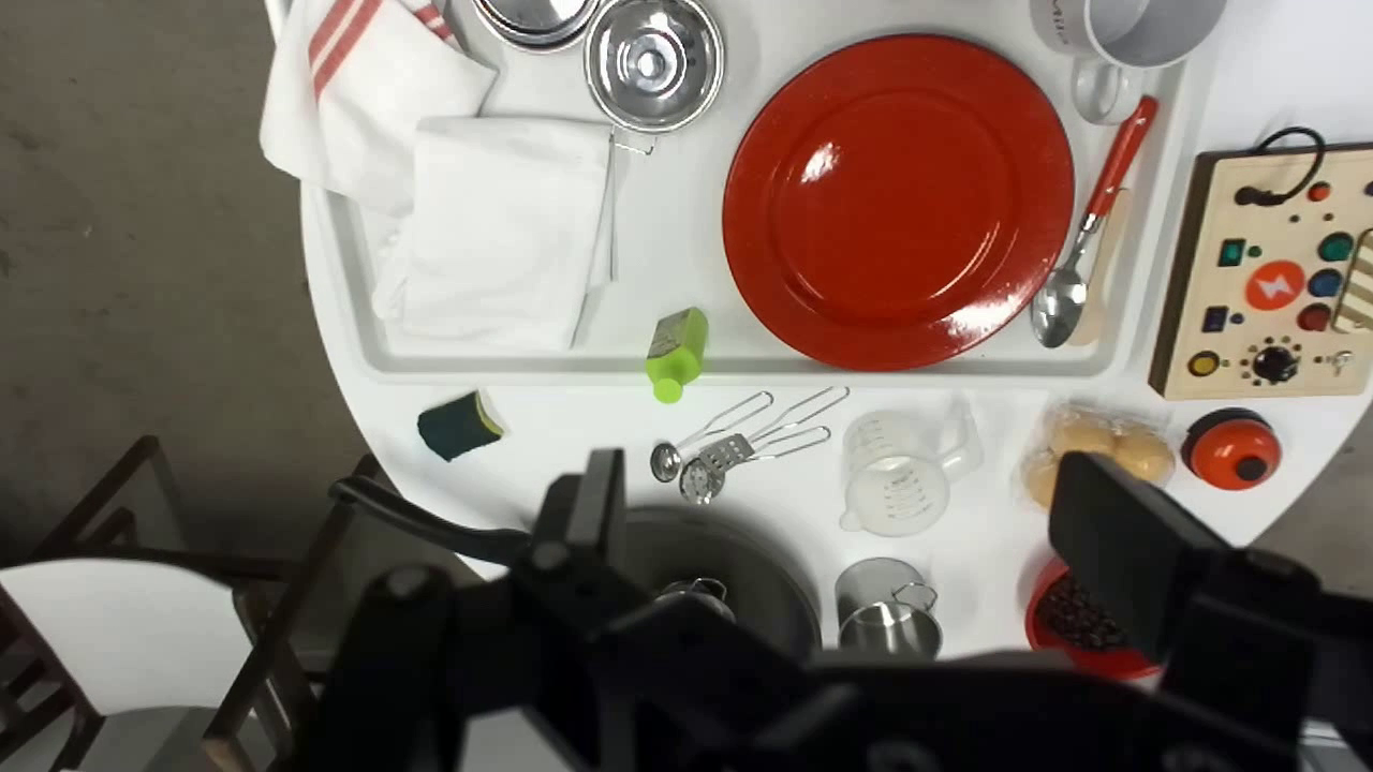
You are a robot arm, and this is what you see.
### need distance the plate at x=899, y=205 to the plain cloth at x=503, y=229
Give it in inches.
~11.9 inches

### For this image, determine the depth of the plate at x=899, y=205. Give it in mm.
~596 millimeters

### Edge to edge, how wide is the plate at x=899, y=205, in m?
~0.255 meters

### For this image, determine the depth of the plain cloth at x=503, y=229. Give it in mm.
~606 millimeters

